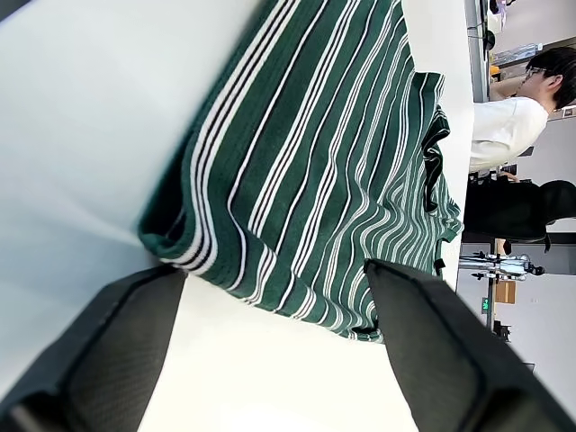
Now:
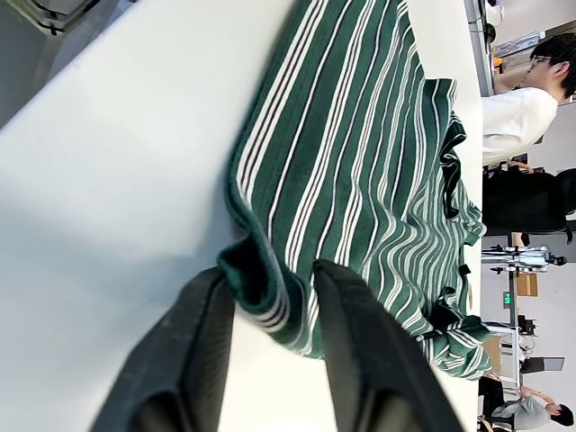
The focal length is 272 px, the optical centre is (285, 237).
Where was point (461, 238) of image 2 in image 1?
[438, 233]
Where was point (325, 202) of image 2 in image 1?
[299, 169]
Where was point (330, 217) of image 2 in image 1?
[303, 184]
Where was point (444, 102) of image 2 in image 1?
[430, 95]
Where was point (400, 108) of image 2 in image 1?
[386, 95]
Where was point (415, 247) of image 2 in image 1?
[390, 230]
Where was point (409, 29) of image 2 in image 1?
[402, 19]
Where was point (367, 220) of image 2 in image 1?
[340, 195]
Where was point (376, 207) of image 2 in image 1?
[351, 184]
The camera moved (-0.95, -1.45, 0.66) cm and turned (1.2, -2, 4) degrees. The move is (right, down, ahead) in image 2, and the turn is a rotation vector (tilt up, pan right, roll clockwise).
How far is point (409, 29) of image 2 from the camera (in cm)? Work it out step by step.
In image 1: (402, 19)
Lens distortion: small
With the camera's turn undone = (402, 19) rotated by (-1.2, 2, -4) degrees = (396, 17)
Shift in x = 396 - 409 = -13 px
Pixels from centre = 396 - 285 = 111 px
Depth = (focal length * move right - pixels from centre * move ahead) / shift = (272 * (-0.95) - 111 * 0.66) / (-13) = (-258.4 - 73.26) / (-13) = -331.66 / (-13) = 25.5 cm
